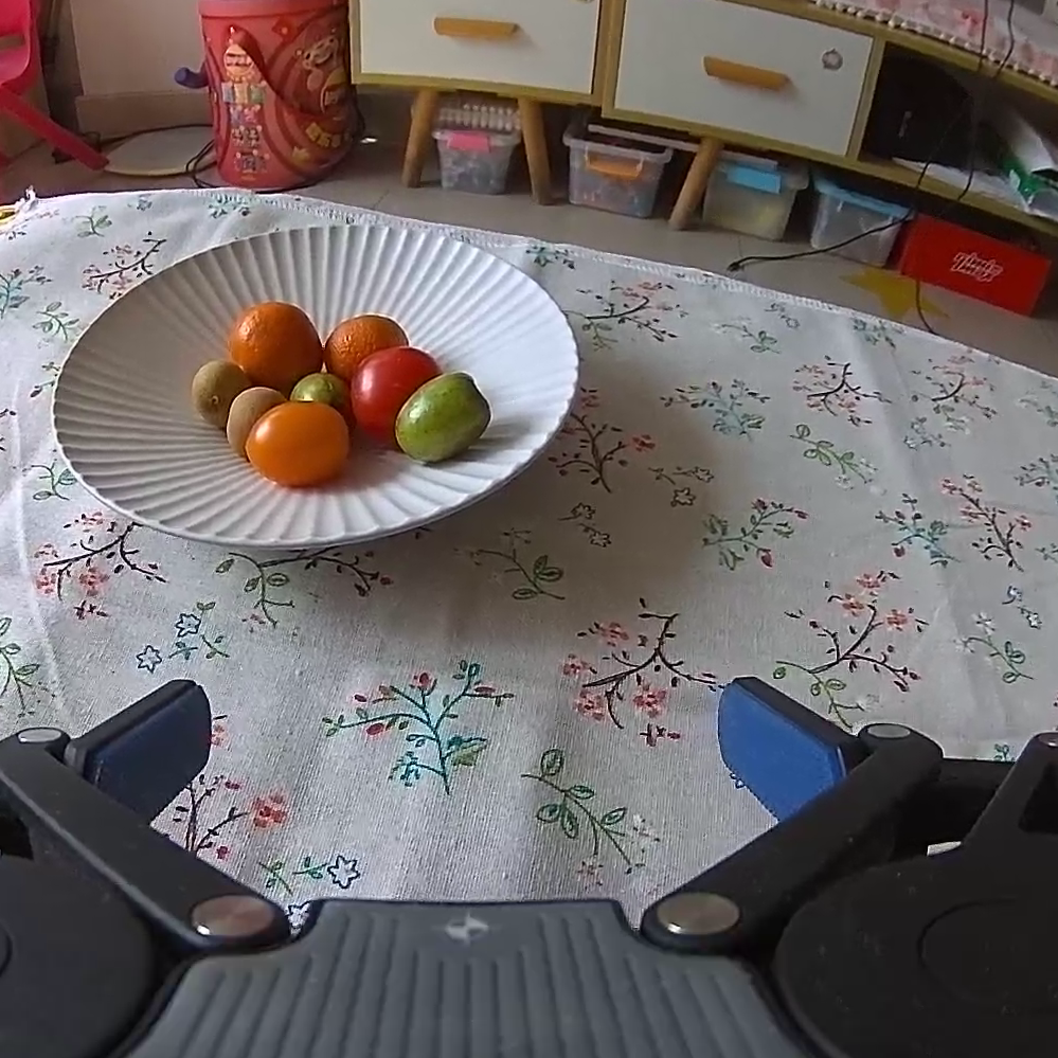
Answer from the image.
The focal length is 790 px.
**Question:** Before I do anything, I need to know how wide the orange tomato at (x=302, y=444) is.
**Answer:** 3.7 cm.

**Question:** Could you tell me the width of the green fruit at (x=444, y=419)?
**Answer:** 3.4 cm.

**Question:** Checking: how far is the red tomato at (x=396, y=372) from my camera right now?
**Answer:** 28.6 cm.

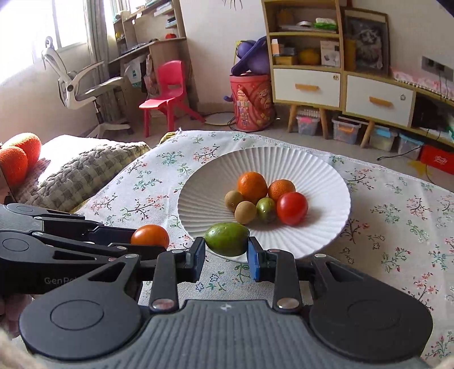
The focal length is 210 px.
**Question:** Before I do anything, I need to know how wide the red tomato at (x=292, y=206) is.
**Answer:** 3.5 cm.

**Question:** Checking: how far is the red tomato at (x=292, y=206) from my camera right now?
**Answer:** 21.9 cm.

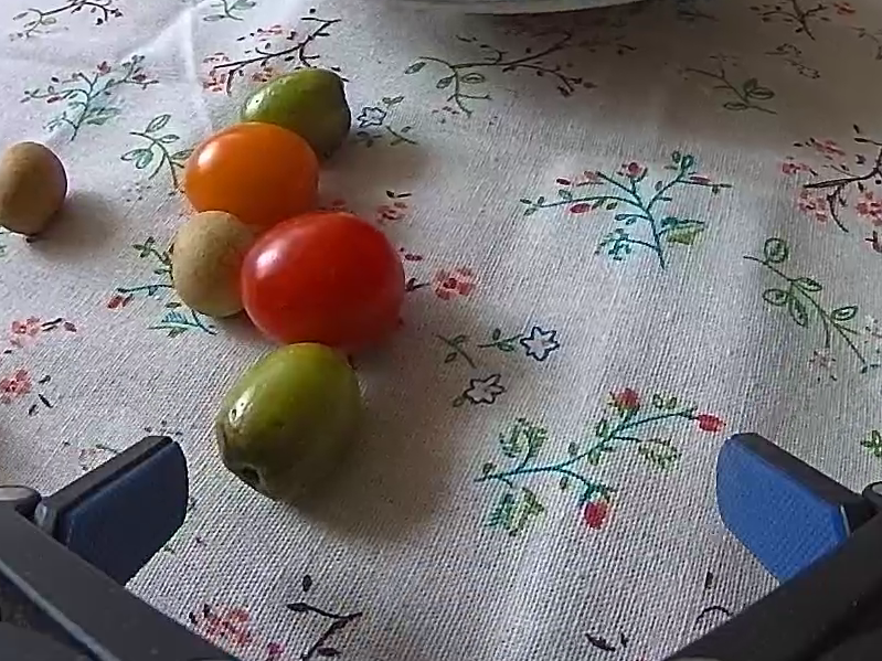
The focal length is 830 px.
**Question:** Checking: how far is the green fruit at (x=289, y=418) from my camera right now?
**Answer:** 15.5 cm.

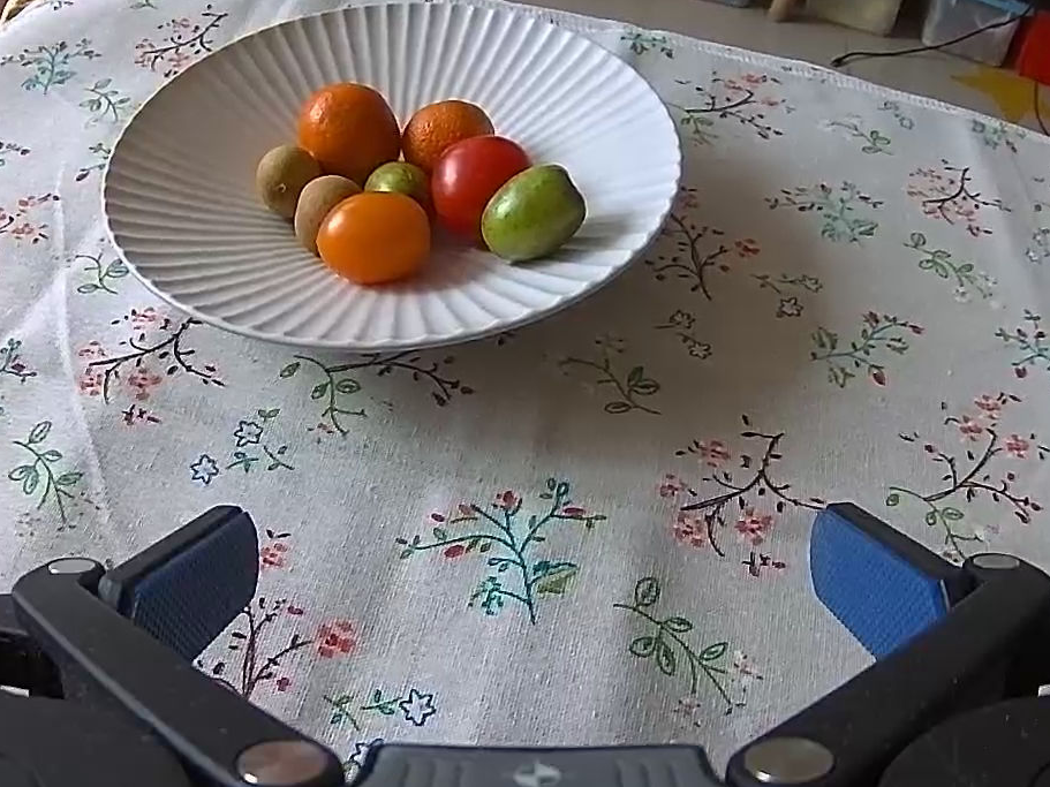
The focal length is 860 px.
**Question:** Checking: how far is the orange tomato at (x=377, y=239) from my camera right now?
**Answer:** 26.9 cm.

